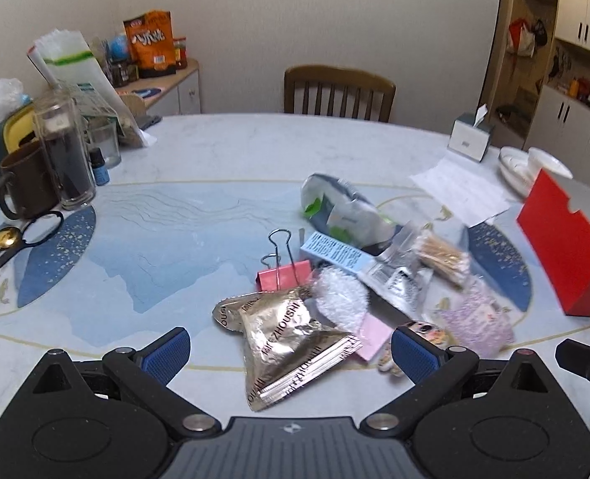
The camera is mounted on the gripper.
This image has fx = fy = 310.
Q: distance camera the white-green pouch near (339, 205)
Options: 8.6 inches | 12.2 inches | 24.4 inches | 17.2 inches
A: 12.2 inches
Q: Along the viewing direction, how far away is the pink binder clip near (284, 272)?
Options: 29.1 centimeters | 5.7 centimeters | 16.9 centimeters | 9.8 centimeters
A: 29.1 centimeters
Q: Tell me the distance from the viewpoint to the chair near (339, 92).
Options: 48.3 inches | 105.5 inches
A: 48.3 inches
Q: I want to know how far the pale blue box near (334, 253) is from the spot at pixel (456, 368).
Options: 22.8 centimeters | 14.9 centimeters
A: 22.8 centimeters
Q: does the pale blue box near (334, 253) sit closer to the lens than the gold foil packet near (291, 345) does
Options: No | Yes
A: No
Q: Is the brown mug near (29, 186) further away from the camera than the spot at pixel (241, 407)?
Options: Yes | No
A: Yes
